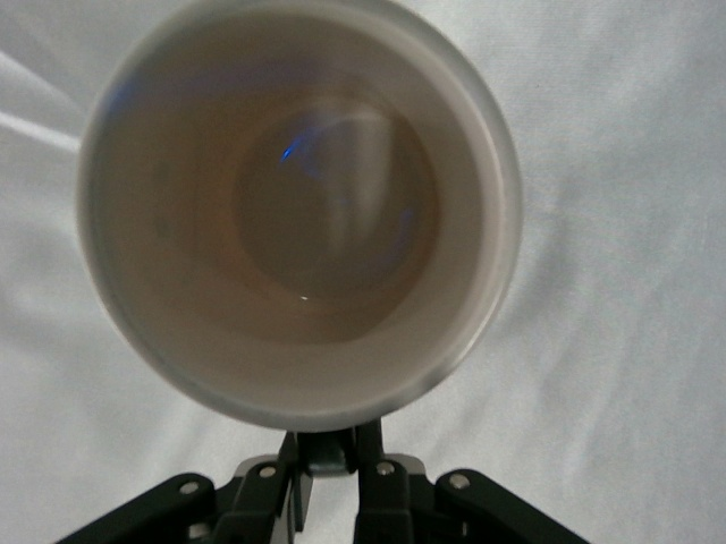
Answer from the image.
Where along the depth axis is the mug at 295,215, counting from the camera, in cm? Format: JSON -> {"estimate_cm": 16.6}
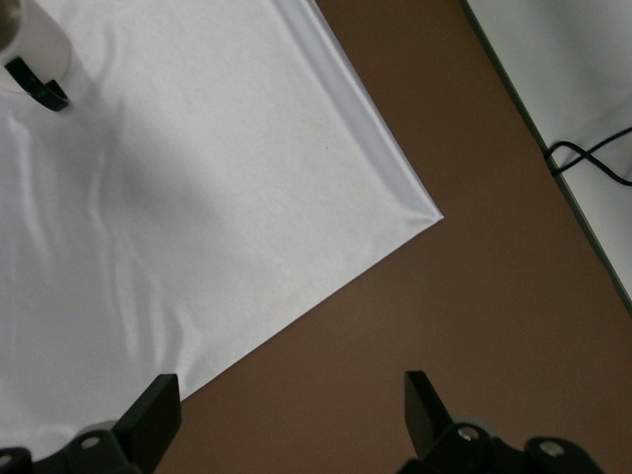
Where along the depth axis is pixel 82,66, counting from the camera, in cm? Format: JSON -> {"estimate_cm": 40.3}
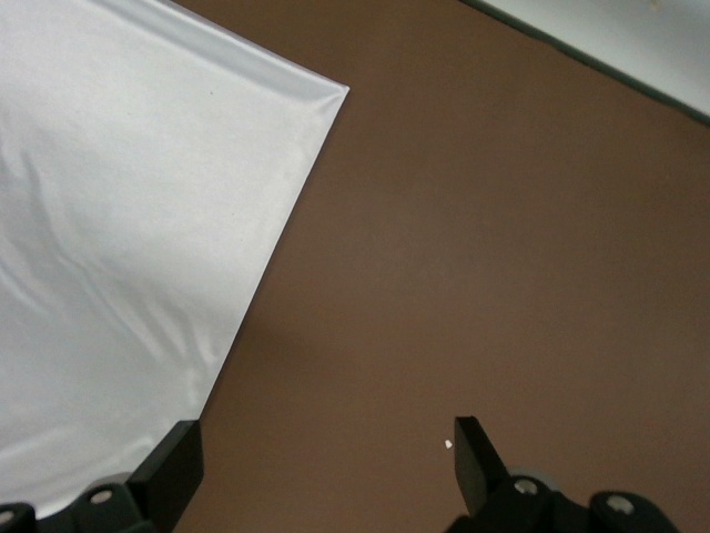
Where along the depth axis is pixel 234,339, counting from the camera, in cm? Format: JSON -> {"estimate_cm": 52.3}
